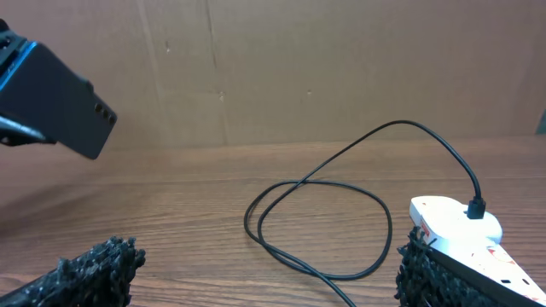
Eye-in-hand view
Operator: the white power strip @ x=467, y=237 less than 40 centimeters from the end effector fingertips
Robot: Yes.
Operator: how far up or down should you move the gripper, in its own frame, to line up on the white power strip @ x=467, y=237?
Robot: 11.6 centimeters down.
